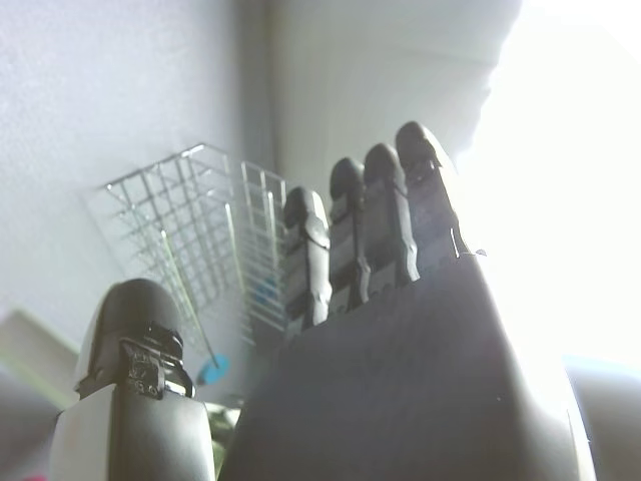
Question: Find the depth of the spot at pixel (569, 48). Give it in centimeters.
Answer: About 31.5 centimeters.

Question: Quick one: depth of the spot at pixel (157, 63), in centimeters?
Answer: About 31.7 centimeters.

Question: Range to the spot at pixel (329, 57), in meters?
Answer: About 0.399 meters.

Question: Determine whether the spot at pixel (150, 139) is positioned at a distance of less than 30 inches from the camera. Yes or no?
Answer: Yes.

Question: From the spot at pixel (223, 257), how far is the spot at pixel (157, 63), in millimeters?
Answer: About 270 millimeters.

